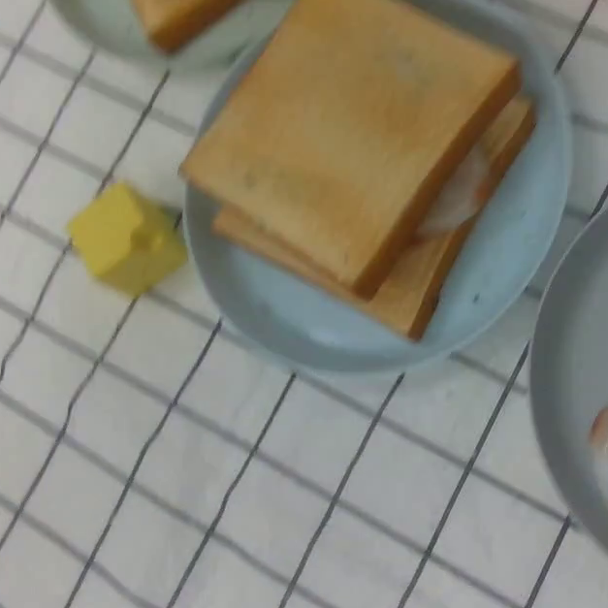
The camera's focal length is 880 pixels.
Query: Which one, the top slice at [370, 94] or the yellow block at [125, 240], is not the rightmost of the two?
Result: the yellow block
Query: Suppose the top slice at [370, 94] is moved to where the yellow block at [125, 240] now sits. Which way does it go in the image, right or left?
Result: left
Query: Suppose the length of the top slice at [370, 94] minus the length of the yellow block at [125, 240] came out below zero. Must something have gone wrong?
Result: yes
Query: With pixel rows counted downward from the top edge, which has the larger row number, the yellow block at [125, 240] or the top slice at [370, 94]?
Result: the yellow block
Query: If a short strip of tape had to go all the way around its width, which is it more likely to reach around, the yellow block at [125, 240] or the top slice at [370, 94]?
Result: the yellow block
